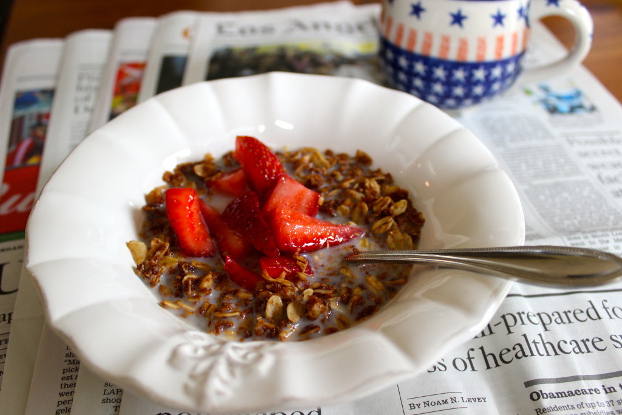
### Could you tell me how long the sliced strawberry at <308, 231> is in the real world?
36mm.

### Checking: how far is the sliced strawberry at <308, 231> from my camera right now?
264mm.

